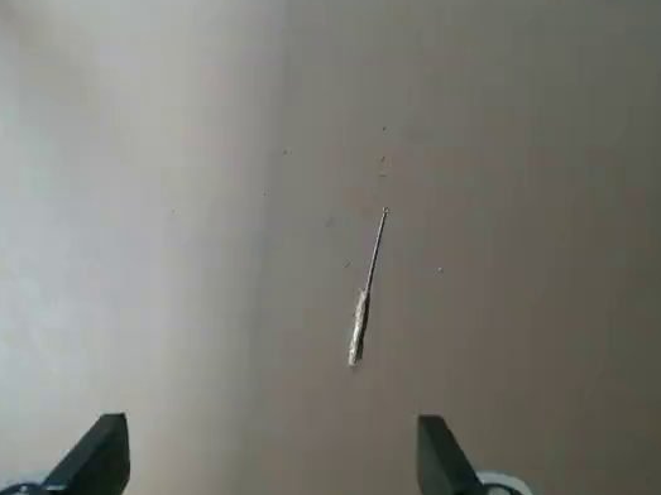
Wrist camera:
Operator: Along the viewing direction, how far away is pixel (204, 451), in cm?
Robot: 61.2 cm
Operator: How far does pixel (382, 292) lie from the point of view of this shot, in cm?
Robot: 60.4 cm
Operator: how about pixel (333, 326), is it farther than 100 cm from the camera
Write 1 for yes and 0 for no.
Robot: 0
